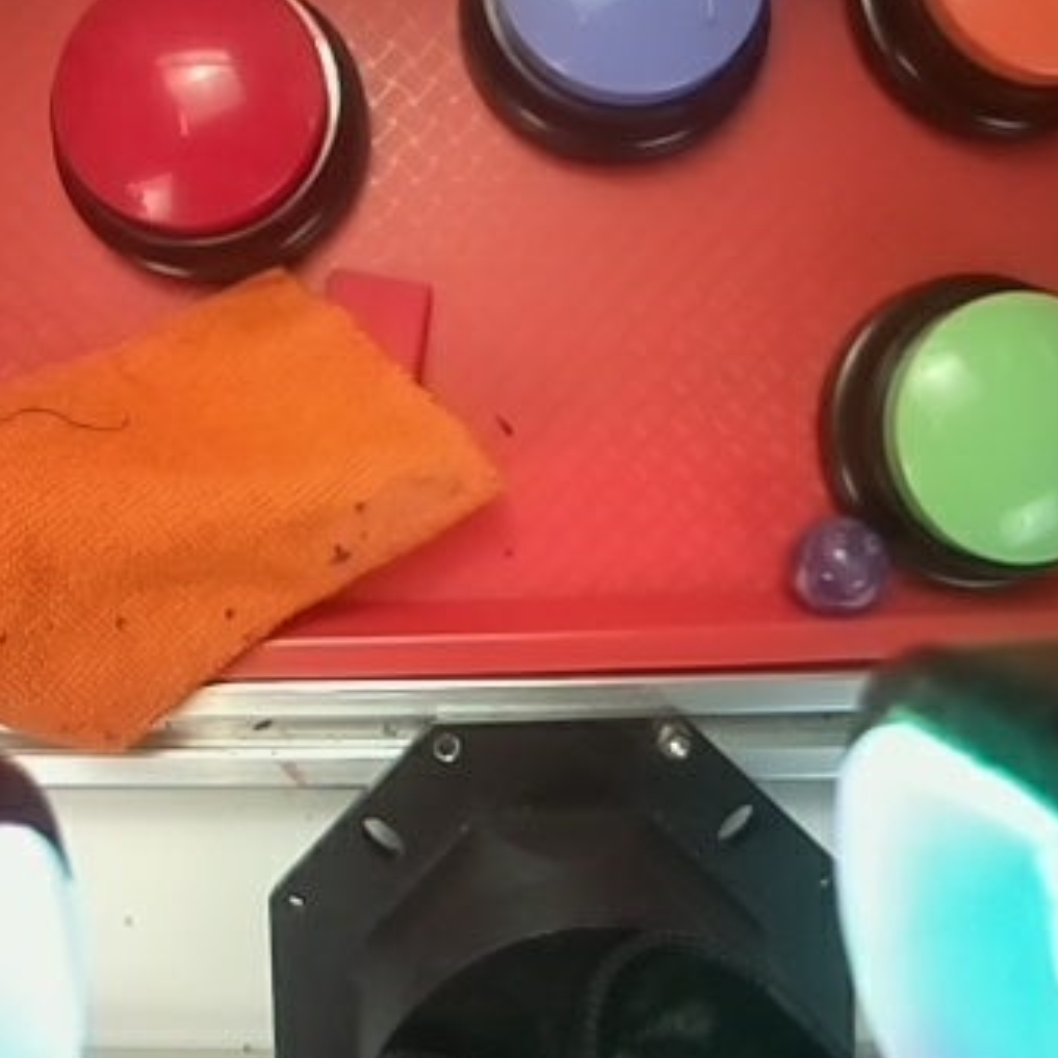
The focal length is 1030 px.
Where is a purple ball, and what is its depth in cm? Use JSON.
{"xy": [834, 572], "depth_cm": 27.3}
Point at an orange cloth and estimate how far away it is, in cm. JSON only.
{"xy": [163, 500], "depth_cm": 25.9}
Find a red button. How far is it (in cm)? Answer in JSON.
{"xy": [201, 113], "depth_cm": 25.9}
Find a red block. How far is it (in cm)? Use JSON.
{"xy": [388, 316], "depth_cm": 28.4}
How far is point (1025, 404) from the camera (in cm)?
26.1
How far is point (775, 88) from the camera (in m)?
0.296
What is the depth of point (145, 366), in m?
0.276
